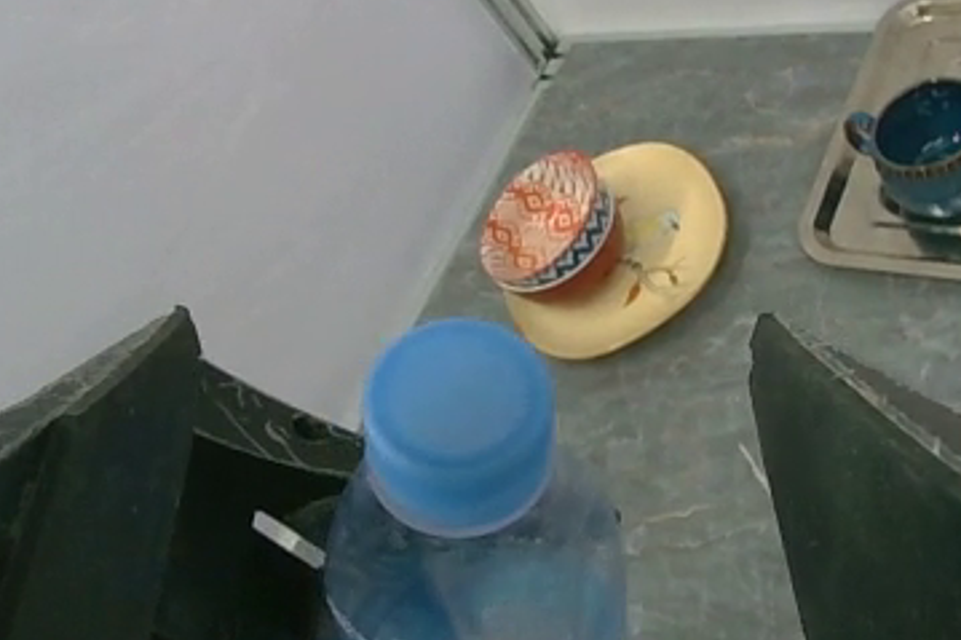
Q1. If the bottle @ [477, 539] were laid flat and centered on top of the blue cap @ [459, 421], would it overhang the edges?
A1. yes

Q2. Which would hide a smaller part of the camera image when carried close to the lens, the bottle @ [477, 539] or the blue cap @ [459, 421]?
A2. the blue cap

